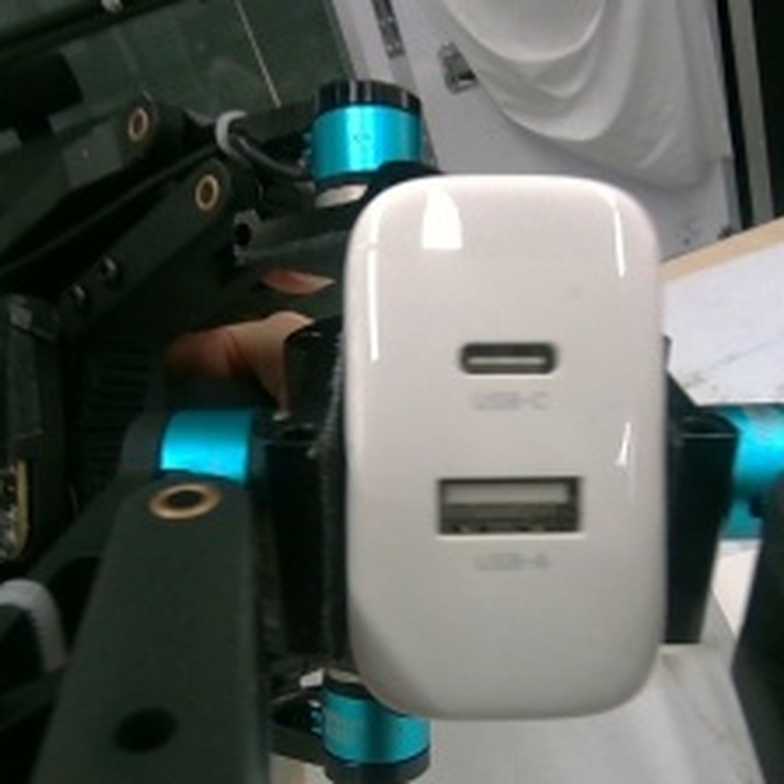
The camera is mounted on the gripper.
How wide is the wall charger where the fingers would close on it? (Unit: centimeters)
3.4 centimetres

how far away is the wall charger from the camera in this shot
(Unit: centimeters)
7.9 centimetres

